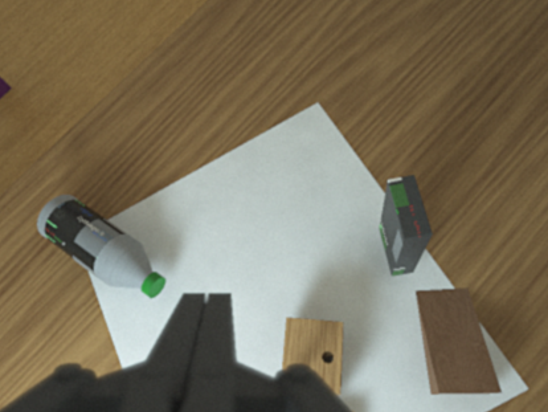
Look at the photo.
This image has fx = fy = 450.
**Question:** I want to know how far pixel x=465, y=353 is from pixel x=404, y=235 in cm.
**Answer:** Approximately 15.0 cm.

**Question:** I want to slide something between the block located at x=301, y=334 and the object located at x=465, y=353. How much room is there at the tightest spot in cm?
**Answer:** Approximately 8.3 cm.

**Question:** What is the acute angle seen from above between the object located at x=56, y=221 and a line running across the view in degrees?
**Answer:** Approximately 34 degrees.

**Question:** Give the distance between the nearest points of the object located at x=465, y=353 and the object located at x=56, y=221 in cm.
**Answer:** Approximately 29.3 cm.

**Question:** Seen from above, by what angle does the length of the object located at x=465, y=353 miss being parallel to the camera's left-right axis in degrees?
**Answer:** Approximately 88 degrees.

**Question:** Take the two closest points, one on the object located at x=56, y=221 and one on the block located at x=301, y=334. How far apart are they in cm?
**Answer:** Approximately 15.8 cm.

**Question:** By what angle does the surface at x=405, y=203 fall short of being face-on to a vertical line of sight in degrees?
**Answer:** Approximately 0 degrees.

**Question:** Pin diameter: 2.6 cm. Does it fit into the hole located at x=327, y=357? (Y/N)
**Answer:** N.

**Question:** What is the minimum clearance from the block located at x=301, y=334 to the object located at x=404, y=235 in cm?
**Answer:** Approximately 8.2 cm.

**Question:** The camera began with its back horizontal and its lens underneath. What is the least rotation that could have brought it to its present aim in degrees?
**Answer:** Approximately 25 degrees.

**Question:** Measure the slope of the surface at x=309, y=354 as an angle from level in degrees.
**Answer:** Approximately 0 degrees.

